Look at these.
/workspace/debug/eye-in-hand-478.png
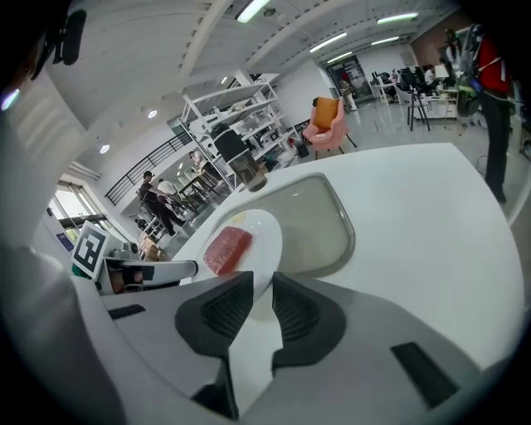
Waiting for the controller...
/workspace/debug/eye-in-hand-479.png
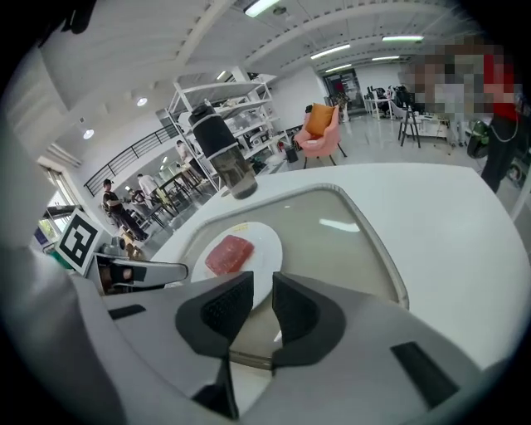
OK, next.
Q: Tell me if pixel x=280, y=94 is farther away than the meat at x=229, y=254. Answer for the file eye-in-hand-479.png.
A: Yes.
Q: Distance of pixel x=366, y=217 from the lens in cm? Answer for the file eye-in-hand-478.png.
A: 15.2 cm from the camera.
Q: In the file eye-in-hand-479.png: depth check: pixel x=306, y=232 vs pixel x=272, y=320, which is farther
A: Farther: pixel x=306, y=232
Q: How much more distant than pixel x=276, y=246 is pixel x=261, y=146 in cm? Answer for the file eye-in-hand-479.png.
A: Pixel x=261, y=146 is farther by 212.9 cm.
